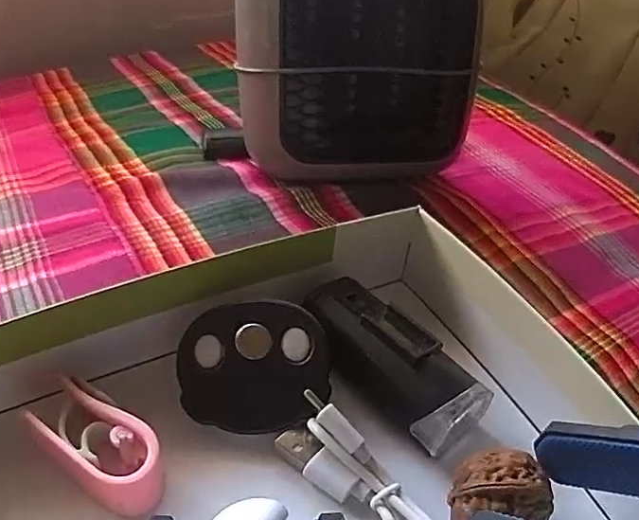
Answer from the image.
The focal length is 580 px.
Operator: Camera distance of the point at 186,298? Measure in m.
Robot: 0.179 m
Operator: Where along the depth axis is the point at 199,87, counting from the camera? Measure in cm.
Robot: 39.6 cm
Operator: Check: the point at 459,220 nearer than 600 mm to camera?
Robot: yes
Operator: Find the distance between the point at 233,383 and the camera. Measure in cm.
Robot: 16.3 cm
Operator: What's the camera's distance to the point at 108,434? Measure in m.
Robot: 0.146 m
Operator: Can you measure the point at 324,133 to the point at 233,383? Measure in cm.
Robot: 14.3 cm
